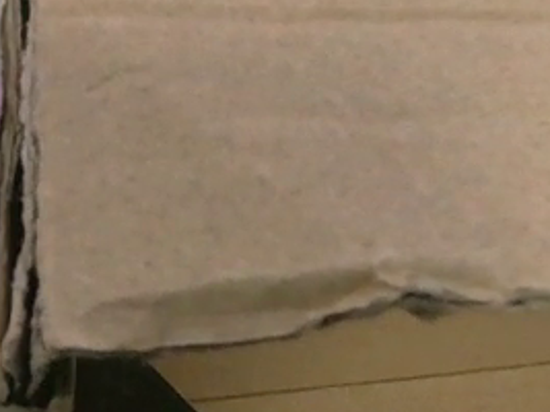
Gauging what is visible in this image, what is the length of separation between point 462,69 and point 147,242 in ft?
0.108

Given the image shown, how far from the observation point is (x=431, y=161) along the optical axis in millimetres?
79

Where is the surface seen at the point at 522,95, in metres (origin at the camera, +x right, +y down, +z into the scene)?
(0.021, -0.010, 0.083)

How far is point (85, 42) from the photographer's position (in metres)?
0.077

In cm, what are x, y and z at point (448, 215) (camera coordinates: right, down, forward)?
(1.4, 0.1, 7.7)

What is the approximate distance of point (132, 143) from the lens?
7.4cm

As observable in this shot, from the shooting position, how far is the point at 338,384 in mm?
241

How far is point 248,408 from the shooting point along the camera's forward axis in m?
0.233

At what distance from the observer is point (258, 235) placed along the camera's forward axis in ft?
0.239

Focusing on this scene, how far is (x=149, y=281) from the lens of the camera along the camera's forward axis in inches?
2.72

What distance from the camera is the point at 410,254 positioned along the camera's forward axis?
7.5 centimetres

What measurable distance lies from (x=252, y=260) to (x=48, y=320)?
1.7 centimetres

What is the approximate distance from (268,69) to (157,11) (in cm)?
1.1

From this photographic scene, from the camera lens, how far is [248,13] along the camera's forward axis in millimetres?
82

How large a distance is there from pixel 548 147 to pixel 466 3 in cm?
1.6

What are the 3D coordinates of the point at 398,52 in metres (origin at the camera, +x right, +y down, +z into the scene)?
(0.011, -0.014, 0.083)
